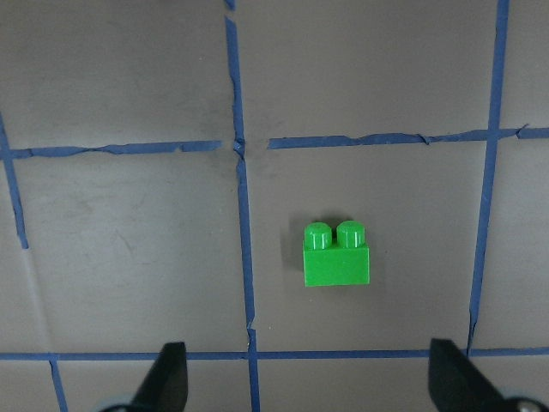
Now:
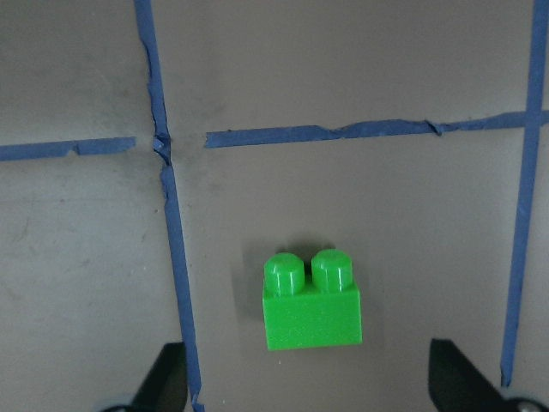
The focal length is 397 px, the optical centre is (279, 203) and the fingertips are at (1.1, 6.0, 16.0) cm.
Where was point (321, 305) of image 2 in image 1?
[342, 256]
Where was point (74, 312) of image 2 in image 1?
[169, 259]
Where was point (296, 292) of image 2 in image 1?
[326, 247]
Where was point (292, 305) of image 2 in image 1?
[322, 255]
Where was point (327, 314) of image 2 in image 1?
[346, 262]
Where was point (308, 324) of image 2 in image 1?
[333, 269]
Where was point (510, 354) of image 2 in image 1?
[477, 300]
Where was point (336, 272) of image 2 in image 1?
[353, 234]
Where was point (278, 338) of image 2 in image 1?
[312, 278]
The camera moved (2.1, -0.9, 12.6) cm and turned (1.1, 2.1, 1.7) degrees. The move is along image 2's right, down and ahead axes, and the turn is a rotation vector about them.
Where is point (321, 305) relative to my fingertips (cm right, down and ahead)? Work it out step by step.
In image 1: (342, 256)
Lens distortion: small
Without the rotation = (342, 256) rotated by (-1.1, -2.1, -1.7) degrees = (329, 262)
Disparity in y = 262 - 305 = -43 px
Pixels from centre = 262 - 203 = 59 px
Depth = (focal length * move down - pixels from centre * move ahead) / disparity = (397 * (-0.9) - 59 * 12.6) / (-43) = (-357.3 - 743.4) / (-43) = -1100.7 / (-43) = 25.6 cm
Right of the camera = (x - centre x) * depth / focal length = (321 - 279) * 25.6 / 397 = 2.7 cm
Down from the camera = (y - centre y) * depth / focal length = (305 - 203) * 25.6 / 397 = 6.6 cm
Offset = (right, down, depth) - fingertips = (2.7, 6.6, 25.6) - (1.1, 6.0, 16.0) = (1.6, 0.6, 9.6) cm
Between the fingers? no
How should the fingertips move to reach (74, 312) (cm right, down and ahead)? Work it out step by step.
In image 1: (169, 259)
Lens distortion: small
Without the rotation = (169, 259) rotated by (-1.1, -2.1, -1.7) degrees = (155, 271)
Disparity in x = 155 - 74 = 81 px
Pixels from centre = 155 - 279 = -124 px
Depth = (focal length * move right - pixels from centre * move ahead) / disparity = (397 * 2.1 - (-124) * 12.6) / 81 = (833.7 - (-1562.4)) / 81 = 2396.1 / 81 = 29.6 cm
Right of the camera = (x - centre x) * depth / focal length = (74 - 279) * 29.6 / 397 = -15.3 cm
Down from the camera = (y - centre y) * depth / focal length = (312 - 203) * 29.6 / 397 = 8.1 cm
Offset = (right, down, depth) - fingertips = (-15.3, 8.1, 29.6) - (1.1, 6.0, 16.0) = (-16.4, 2.1, 13.6) cm
Between the fingers? no
